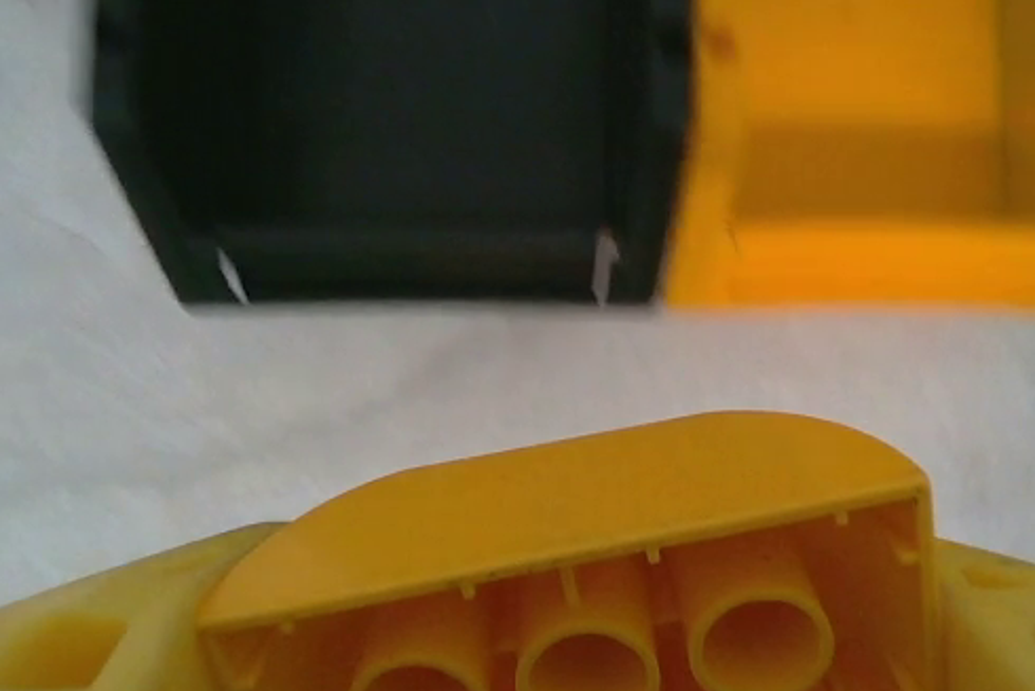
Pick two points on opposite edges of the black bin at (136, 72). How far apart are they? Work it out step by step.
Actual size: about 11.7 cm
Edge pixels: (93, 29), (689, 29)
Apparent size = 689 - 93 = 596 px
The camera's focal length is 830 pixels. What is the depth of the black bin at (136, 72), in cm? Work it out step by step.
Depth = focal length * actual size / apparent size = 830 * 11.7 / 596 = 16.3 cm
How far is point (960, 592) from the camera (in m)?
0.07
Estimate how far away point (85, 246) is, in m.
0.23
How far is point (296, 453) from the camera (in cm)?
23.7
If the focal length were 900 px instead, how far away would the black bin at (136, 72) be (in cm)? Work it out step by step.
Depth = focal length * actual size / apparent size = 900 * 11.7 / 596 = 17.7 cm
